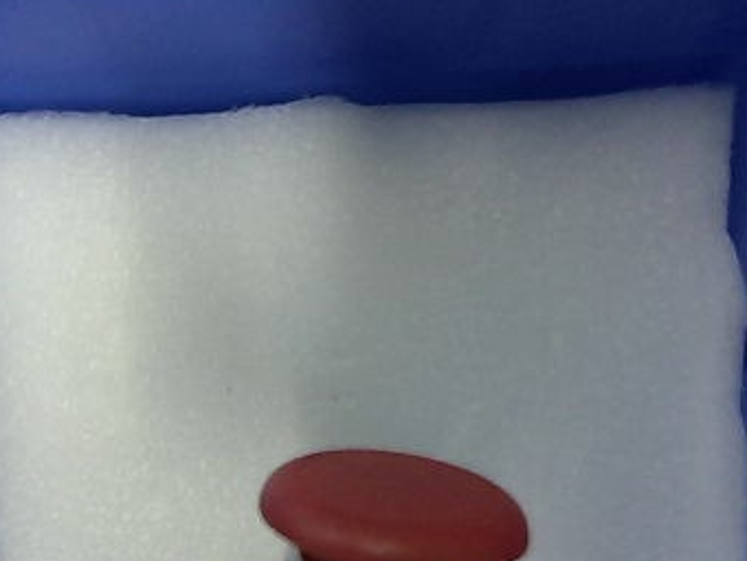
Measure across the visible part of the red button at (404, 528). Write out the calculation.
Physical size ≈ 3.8 cm
Edge pixels: (262, 510), (525, 545)
Size in the image = √((525 − 262)² + (545 − 510)²) = 265 px
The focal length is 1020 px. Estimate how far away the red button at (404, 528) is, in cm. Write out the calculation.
Depth = focal length × physical size ÷ size in the image = 1020 × 3.8 ÷ 265 = 14.6 cm
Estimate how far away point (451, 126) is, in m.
0.214
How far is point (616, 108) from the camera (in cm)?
21.6
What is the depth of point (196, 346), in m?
0.218
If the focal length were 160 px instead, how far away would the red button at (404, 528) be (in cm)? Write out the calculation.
Depth = focal length × physical size ÷ size in the image = 160 × 3.8 ÷ 265 = 2.3 cm
